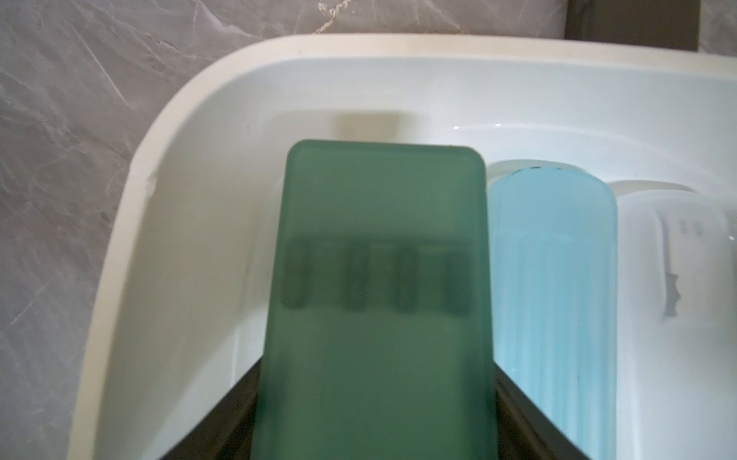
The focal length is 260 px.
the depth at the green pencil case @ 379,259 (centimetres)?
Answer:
Looks like 8.0 centimetres.
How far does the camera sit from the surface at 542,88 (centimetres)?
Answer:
About 10.3 centimetres from the camera.
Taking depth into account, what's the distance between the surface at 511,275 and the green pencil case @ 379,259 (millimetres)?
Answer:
About 105 millimetres.
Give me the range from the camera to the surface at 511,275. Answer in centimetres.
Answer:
Maybe 14.8 centimetres.
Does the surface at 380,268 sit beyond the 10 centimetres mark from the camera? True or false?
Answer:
False.
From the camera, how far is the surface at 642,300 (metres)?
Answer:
Somewhere near 0.154 metres.
